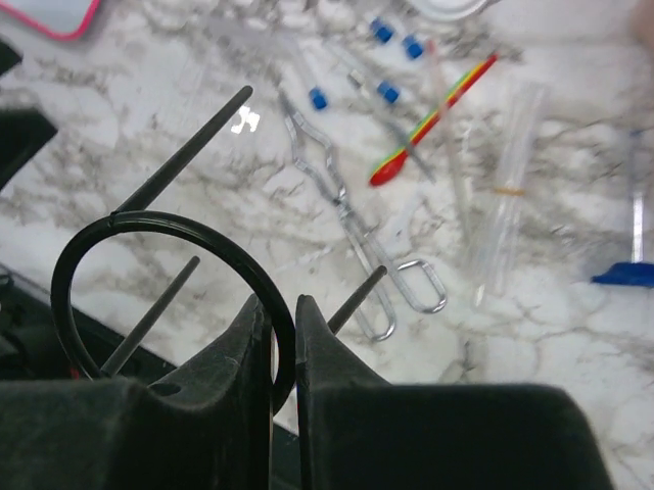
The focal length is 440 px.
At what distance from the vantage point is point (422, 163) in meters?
0.38

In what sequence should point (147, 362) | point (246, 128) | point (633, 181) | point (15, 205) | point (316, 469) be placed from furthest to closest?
point (15, 205) > point (147, 362) > point (246, 128) > point (633, 181) > point (316, 469)

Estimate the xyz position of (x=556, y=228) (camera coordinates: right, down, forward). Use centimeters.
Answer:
(18.3, -1.4, 36.4)

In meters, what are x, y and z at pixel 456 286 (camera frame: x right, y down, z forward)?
(0.108, 0.035, 0.381)

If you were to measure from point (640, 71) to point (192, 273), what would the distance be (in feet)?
1.35

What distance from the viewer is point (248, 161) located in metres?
0.41

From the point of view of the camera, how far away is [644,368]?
355mm

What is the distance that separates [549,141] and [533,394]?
37.7 centimetres

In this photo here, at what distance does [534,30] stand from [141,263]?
1.351 feet

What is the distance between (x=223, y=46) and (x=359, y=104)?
14.5cm

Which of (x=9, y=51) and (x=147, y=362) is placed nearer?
(x=9, y=51)

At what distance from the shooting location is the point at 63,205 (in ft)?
1.51

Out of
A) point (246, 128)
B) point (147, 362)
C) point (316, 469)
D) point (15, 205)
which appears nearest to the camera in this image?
point (316, 469)

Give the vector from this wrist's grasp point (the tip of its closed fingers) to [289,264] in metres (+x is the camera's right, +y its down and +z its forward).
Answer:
(-0.021, -0.001, 0.261)

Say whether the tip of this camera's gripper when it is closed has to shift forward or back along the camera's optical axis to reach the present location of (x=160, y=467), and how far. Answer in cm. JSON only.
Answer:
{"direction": "back", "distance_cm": 11.4}

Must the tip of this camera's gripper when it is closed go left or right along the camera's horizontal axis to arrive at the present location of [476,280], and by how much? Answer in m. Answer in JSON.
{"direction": "right", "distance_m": 0.138}

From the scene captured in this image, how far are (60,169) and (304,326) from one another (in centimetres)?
45.9

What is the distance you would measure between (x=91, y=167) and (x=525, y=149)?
41.6cm

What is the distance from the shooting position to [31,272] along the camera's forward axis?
47.0 centimetres

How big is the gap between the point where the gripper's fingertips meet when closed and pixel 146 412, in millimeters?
116

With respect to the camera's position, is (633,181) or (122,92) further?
(122,92)

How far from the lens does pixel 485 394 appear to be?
34mm

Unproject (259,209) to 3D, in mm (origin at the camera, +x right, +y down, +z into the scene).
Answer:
(-64, -33, 414)

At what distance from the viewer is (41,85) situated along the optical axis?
18.16 inches

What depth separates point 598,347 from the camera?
361 millimetres

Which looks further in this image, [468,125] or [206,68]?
[206,68]

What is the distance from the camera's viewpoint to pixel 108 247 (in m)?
0.45
